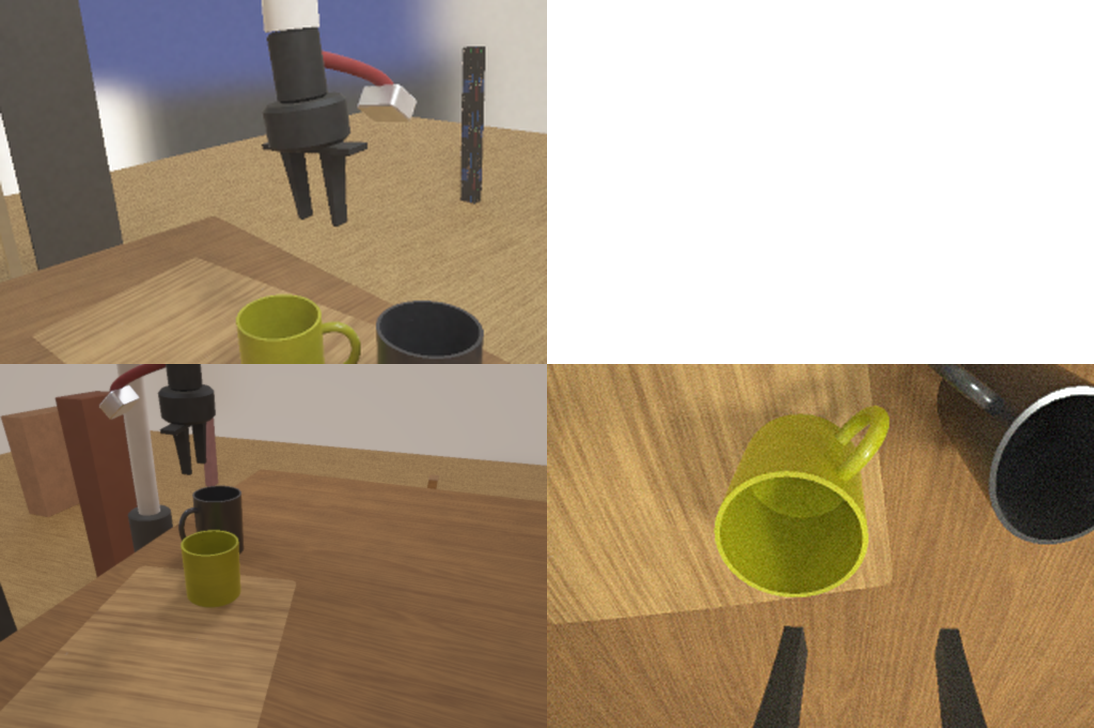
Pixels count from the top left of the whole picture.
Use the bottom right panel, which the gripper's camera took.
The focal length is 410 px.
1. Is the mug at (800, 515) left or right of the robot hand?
left
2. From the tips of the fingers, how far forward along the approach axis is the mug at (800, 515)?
172 millimetres
